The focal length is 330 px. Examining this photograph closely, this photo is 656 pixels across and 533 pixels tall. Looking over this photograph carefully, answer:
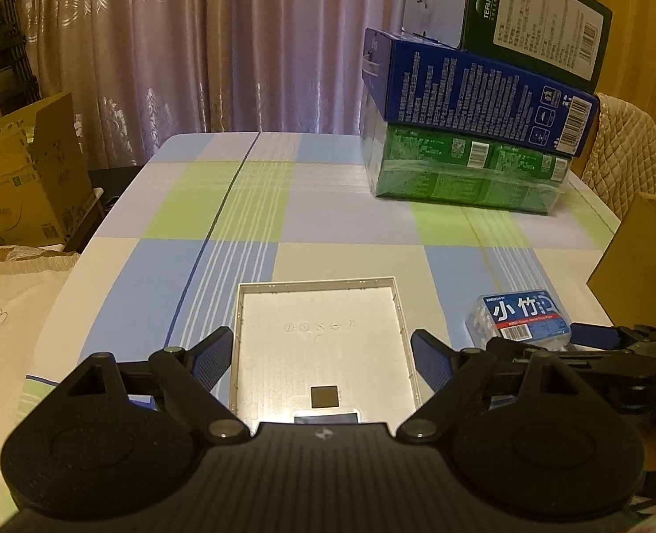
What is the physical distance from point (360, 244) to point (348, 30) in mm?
1095

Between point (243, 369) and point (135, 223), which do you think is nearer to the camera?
point (243, 369)

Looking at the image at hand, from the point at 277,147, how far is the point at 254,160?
0.180ft

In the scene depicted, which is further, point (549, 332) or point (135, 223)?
point (135, 223)

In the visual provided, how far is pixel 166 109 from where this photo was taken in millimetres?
1163

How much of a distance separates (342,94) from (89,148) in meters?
1.21

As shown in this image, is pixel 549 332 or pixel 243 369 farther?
pixel 549 332

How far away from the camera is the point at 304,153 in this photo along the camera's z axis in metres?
0.46

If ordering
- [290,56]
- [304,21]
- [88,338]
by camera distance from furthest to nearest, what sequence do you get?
[290,56] > [304,21] > [88,338]

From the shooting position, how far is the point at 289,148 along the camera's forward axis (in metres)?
0.47

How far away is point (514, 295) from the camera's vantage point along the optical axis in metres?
0.24

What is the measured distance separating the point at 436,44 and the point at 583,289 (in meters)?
0.31

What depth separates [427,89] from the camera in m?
0.29

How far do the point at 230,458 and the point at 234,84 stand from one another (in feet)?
4.39

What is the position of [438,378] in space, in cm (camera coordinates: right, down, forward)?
(3.9, 4.0, 10.7)

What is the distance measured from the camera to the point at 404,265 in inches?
11.97

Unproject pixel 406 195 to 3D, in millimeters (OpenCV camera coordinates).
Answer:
(93, -84, 377)

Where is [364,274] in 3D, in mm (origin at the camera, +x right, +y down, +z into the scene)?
(32, 7, 292)

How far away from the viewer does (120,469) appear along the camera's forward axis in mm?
43

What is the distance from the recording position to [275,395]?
0.14 m

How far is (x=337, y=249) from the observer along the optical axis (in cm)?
31.3

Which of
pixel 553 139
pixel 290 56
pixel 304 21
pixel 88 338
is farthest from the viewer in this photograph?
pixel 290 56

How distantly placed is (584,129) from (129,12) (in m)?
1.48
